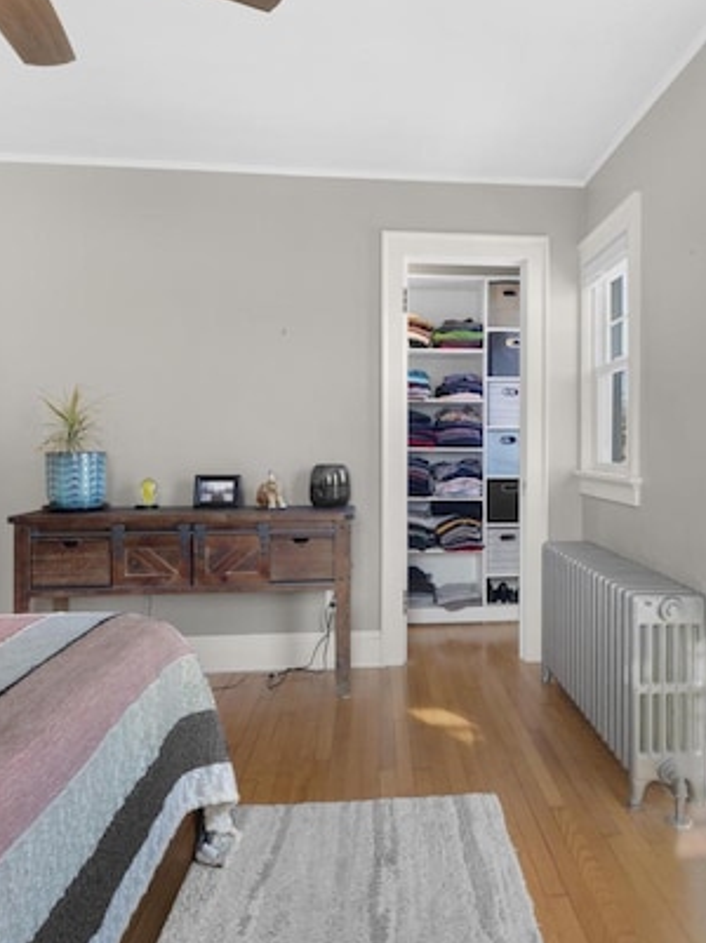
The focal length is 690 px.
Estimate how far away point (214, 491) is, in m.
3.186
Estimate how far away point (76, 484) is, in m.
2.977
